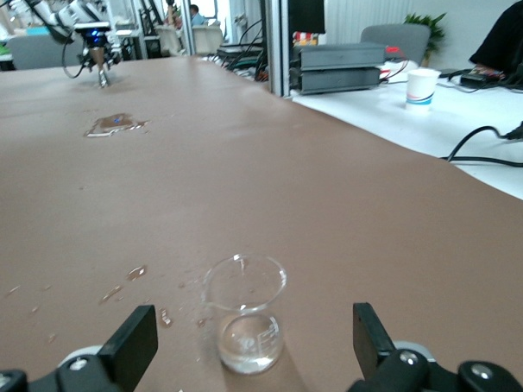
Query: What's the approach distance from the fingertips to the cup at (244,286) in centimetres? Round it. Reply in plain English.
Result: It's 11cm.
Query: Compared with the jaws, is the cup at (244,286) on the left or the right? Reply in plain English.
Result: Hmm, left.
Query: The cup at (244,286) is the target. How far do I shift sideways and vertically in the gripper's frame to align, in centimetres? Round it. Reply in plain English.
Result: Go 2cm to the left and 4cm down.
